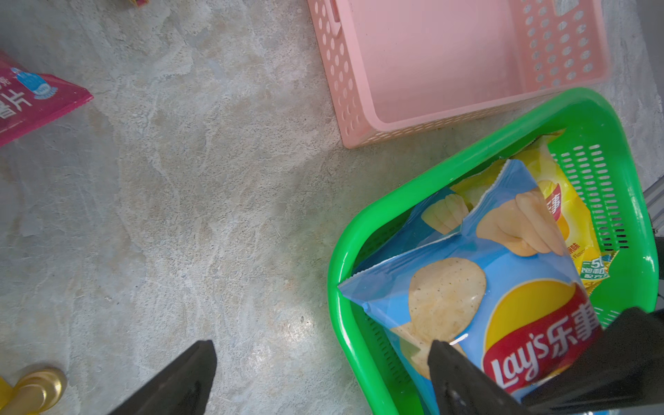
- Would tapping the green basket at (591, 153) from the right move it closer to the middle of the image?
A) no
B) yes
- B) yes
- To centre the green basket at (591, 153) by extending the frame, which side should I extend, left or right?
A) right
B) left
- A) right
